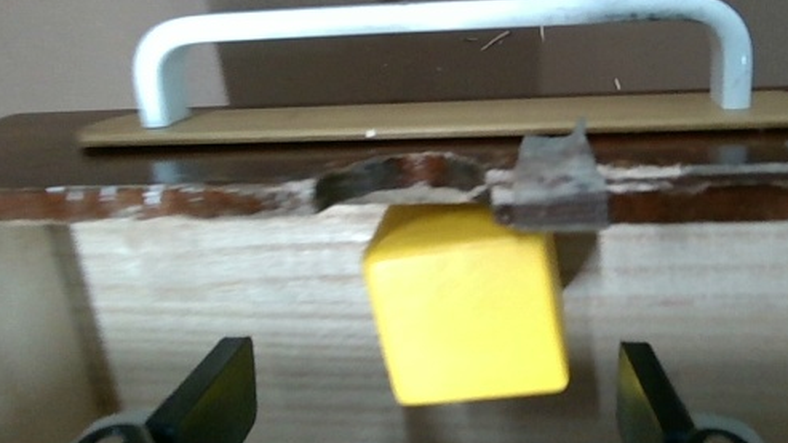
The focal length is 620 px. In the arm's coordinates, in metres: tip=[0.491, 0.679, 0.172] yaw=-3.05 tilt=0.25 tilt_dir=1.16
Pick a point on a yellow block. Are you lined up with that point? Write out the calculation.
Yellow block: pixel (464, 287)
Spot straight below the gripper: (448, 333)
Gap right in the picture ~ 0.004 m
Gap up in the picture ~ 0.016 m
Picture right, in the arm's axes = (cos(yaw), sin(yaw)) = (cos(-3.05), sin(-3.05)) = (-0.996, -0.091)
Picture up, in the arm's axes = (-sin(yaw), cos(yaw)) = (0.091, -0.996)
Move = gap right * picture right + gap up * picture up = 0.004 * (-0.996, -0.091) + 0.016 * (0.091, -0.996) = (-0.003, -0.016) m
Target = tip + move = (0.491, 0.679) + (-0.003, -0.016) = (0.488, 0.663) m
Distance to move = sqrt((-0.003)**2 + (-0.016)**2) = 0.016 m
Lined up (within 0.02 m)? 0.016 < 0.02, so yes
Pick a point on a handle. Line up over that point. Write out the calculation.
Handle: pixel (157, 71)
Spot straight below the gripper: (448, 333)
Gap right in the picture ~ -0.083 m
Gap up in the picture ~ 0.071 m
Picture right, in the arm's axes = (cos(yaw), sin(yaw)) = (cos(-3.05), sin(-3.05)) = (-0.996, -0.091)
Picture up, in the arm's axes = (-sin(yaw), cos(yaw)) = (0.091, -0.996)
Move = gap right * picture right + gap up * picture up = -0.083 * (-0.996, -0.091) + 0.071 * (0.091, -0.996) = (0.089, -0.063) m
Target = tip + move = (0.491, 0.679) + (0.089, -0.063) = (0.580, 0.616) m
Distance to move = sqrt(0.089**2 + (-0.063)**2) = 0.109 m
Lined up already (within 0.02 m)? 0.109 >= 0.02, so no
